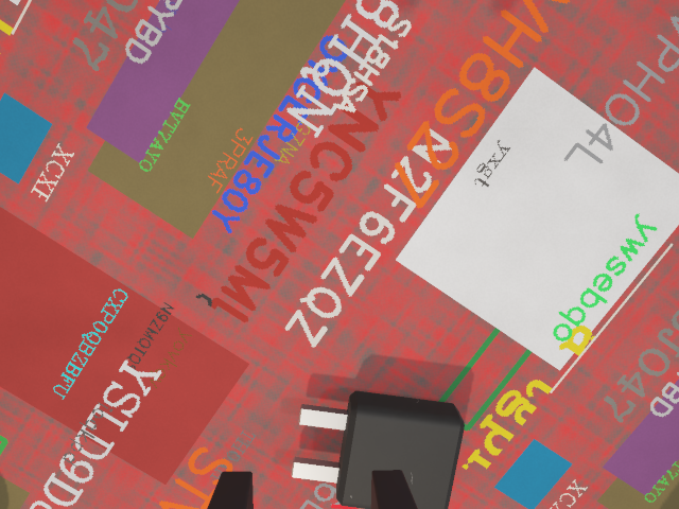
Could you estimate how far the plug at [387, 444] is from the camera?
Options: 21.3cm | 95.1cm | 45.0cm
21.3cm
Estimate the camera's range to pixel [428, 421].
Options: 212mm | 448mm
212mm
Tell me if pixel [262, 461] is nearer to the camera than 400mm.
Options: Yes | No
Yes
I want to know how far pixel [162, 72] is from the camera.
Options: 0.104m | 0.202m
0.202m
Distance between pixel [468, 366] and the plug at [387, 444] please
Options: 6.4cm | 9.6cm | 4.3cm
4.3cm
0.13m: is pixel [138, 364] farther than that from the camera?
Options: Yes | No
Yes
